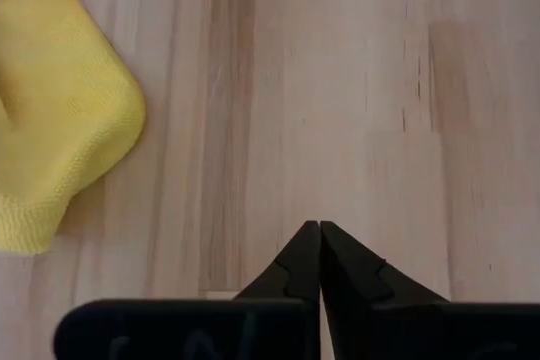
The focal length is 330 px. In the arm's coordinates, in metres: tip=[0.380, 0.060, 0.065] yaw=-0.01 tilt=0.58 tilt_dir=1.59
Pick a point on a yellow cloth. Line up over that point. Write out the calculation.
Yellow cloth: pixel (58, 101)
Where the gripper would land: (315, 247)
Gap right in the picture ≈ -0.137 m
Gap up in the picture ≈ 0.077 m
Picture right, in the arm's axes = (cos(yaw), sin(yaw)) = (cos(-0.01), sin(-0.01)) = (1.000, -0.010)
Picture up, in the arm's axes = (-sin(yaw), cos(yaw)) = (0.010, 1.000)
Move = gap right * picture right + gap up * picture up = -0.137 * (1.000, -0.010) + 0.077 * (0.010, 1.000) = (-0.136, 0.078) m
New position = tip + move = (0.380, 0.060) + (-0.136, 0.078) = (0.244, 0.138) m
Length of the move = sqrt((-0.136)^2 + 0.078^2) = 0.157 m
Lined up already (within 0.02 m)? 0.157 >= 0.02, so no
